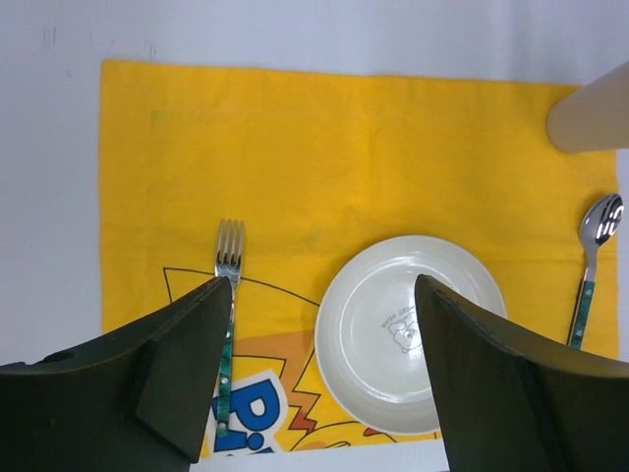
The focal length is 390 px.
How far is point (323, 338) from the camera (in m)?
0.375
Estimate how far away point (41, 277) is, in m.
0.362
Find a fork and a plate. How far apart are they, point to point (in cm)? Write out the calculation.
Fork: pixel (230, 245), depth ≈ 37.7 cm
Plate: pixel (368, 339), depth ≈ 39.4 cm
Gap in the image plane ≈ 16.8 cm
Depth gap = 39.4 - 37.7 = 1.7 cm
Total distance = √(gap in the image plane² + depth gap²) = √(16.8² + 1.7²) = 16.9 cm
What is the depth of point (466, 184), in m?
0.407
